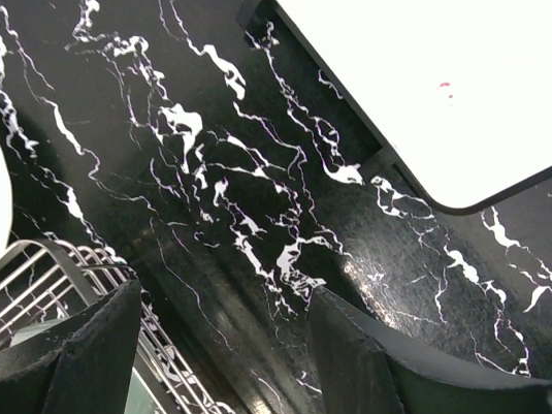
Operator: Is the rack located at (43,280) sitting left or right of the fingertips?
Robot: Left.
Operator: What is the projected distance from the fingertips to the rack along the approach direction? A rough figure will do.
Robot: 14 cm.
